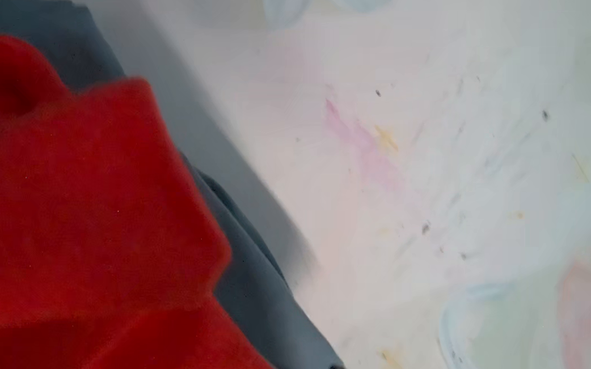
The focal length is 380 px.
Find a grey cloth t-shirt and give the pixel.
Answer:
(257,293)

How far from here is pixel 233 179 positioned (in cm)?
20.5

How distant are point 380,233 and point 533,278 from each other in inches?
6.25

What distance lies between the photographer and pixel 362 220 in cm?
25.6

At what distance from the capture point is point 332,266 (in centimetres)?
24.8

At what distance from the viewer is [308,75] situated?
222mm

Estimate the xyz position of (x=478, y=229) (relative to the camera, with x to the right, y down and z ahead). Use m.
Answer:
(0.123, 0.027, 0.314)

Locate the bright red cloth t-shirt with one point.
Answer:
(21, 234)

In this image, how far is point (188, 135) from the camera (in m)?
0.188

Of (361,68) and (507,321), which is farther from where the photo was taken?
(507,321)

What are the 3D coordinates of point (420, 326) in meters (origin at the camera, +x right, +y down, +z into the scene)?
(0.079, 0.087, 0.294)

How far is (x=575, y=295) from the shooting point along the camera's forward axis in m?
0.388

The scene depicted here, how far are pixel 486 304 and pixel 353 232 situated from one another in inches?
5.38

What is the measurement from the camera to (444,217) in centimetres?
29.4

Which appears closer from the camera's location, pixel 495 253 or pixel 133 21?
pixel 133 21

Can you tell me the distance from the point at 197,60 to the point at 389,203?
15.1cm

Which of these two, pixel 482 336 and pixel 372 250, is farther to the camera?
pixel 482 336

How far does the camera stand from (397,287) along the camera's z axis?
0.279 meters

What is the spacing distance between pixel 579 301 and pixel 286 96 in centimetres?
32.0
